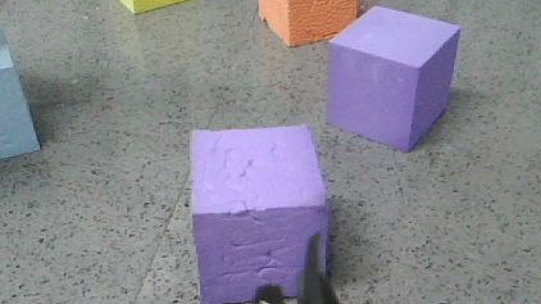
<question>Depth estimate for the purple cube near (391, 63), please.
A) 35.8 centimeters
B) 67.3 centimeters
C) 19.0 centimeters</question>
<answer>A</answer>
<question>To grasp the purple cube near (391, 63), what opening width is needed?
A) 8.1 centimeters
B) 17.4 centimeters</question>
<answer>A</answer>
